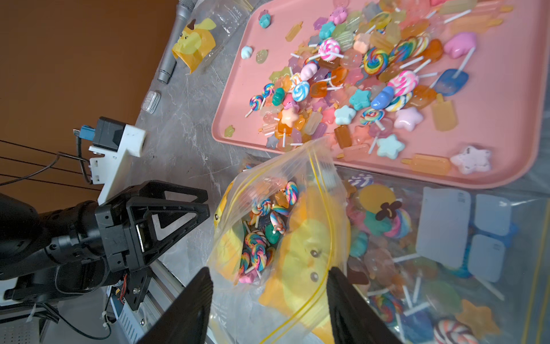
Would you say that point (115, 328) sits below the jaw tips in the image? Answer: Yes
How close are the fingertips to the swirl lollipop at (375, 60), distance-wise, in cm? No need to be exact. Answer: 24 centimetres
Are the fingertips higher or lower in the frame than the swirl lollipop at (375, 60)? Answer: Lower
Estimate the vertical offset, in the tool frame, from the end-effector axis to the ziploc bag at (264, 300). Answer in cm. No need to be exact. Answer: Down: 12 centimetres
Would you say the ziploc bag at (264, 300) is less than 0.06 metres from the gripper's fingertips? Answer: No
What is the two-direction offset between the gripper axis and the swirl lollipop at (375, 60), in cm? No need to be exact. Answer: Right: 12 centimetres; up: 9 centimetres
